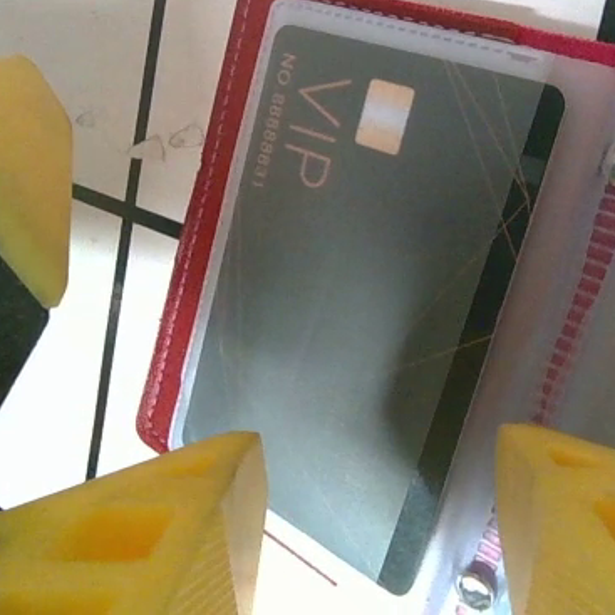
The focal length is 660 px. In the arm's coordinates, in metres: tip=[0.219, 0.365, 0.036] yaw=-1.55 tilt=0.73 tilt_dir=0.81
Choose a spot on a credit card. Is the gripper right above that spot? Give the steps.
Credit card: at (391, 170)
Spot straight below the gripper: (421, 439)
Offset right in the image ~ -0.003 m
Offset up in the image ~ 0.042 m
Image right, in the arm's axes = (cos(yaw), sin(yaw)) = (cos(-1.55), sin(-1.55)) = (0.021, -1.000)
Image up, in the arm's axes = (-sin(yaw), cos(yaw)) = (1.000, 0.021)
Move = offset right * image right + offset up * image up = -0.003 * (0.021, -1.000) + 0.042 * (1.000, 0.021) = (0.042, 0.004) m
Goal = tip + move = (0.219, 0.365) + (0.042, 0.004) = (0.261, 0.369) m
Distance to move = sqrt(0.042**2 + 0.004**2) = 0.042 m
Lined up (within 0.02 m)? 0.042 >= 0.02, so no
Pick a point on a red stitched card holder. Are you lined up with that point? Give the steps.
Red stitched card holder: at (466, 222)
Spot straight below the gripper: (421, 439)
Offset right in the image ~ 0.010 m
Offset up in the image ~ 0.034 m
Image right, in the arm's axes = (cos(yaw), sin(yaw)) = (cos(-1.55), sin(-1.55)) = (0.021, -1.000)
Image up, in the arm's axes = (-sin(yaw), cos(yaw)) = (1.000, 0.021)
Move = offset right * image right + offset up * image up = 0.010 * (0.021, -1.000) + 0.034 * (1.000, 0.021) = (0.034, -0.009) m
Goal = tip + move = (0.219, 0.365) + (0.034, -0.009) = (0.253, 0.356) m
Distance to move = sqrt(0.034**2 + (-0.009)**2) = 0.035 m
Lined up (within 0.02 m)? 0.035 >= 0.02, so no
